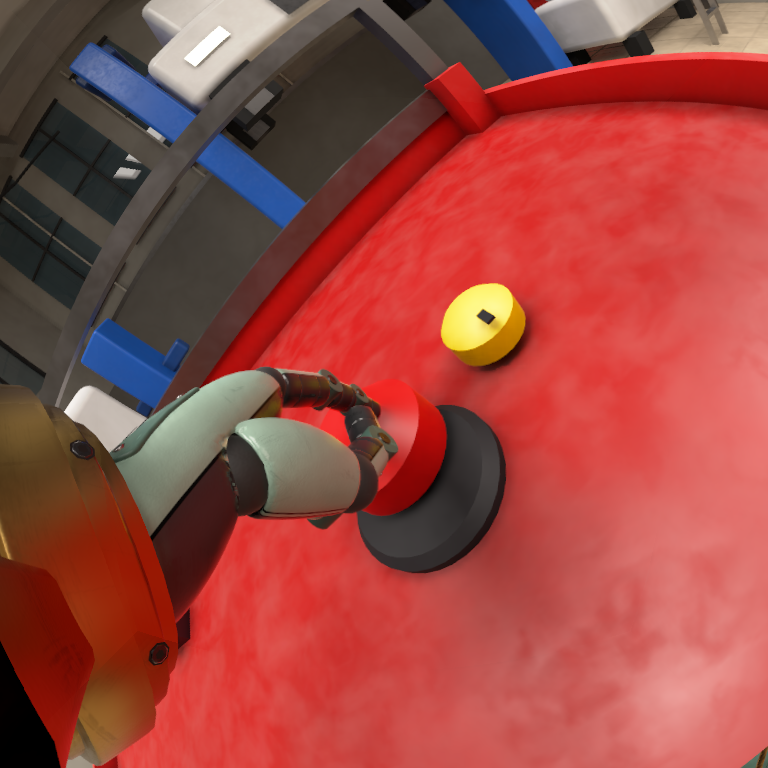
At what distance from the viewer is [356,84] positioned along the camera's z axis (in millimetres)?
3131

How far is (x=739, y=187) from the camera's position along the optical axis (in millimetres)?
139

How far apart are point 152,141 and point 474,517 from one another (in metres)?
4.533

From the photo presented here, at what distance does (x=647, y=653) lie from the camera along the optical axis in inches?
3.53

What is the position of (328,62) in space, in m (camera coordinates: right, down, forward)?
(-0.614, -3.558, 2.902)

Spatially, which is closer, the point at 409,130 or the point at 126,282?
the point at 409,130

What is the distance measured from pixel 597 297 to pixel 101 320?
16.192 feet

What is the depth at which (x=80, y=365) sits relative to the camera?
10.774ft

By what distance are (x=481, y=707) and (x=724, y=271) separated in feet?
0.863

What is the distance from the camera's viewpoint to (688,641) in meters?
0.080

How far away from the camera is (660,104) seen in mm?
226

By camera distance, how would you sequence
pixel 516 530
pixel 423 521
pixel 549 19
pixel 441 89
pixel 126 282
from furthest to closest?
pixel 126 282 > pixel 549 19 > pixel 441 89 > pixel 423 521 > pixel 516 530

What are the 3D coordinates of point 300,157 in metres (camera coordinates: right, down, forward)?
(-0.919, -2.492, 3.414)

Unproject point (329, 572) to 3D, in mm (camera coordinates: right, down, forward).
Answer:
(-40, 137, 239)

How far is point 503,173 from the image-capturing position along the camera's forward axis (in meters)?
0.368

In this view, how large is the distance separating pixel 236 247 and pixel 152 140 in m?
1.664

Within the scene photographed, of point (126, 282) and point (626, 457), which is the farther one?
point (126, 282)

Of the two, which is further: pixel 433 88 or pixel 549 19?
pixel 549 19

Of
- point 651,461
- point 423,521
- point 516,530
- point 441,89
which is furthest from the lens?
point 441,89

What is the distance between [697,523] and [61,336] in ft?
2.559

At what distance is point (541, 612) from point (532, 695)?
41 mm

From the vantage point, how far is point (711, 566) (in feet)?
0.296

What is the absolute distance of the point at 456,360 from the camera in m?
0.265
